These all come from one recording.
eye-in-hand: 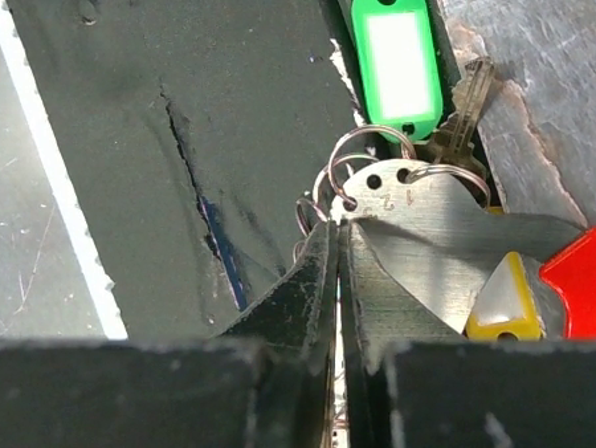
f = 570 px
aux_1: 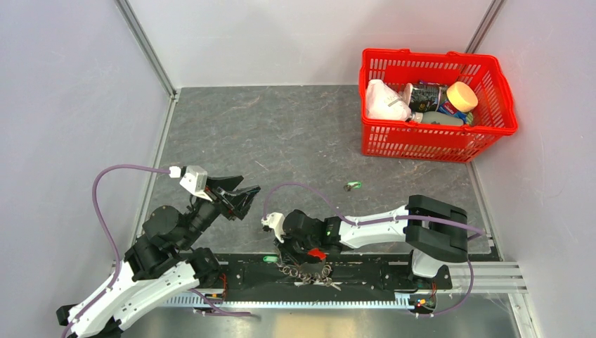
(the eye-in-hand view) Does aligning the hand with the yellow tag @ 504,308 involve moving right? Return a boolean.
true
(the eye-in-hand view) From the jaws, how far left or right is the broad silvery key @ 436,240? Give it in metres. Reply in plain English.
The off-center distance of the broad silvery key @ 436,240 from the gripper centerline is 0.025m to the right.
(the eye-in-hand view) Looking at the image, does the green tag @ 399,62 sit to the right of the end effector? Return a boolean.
true
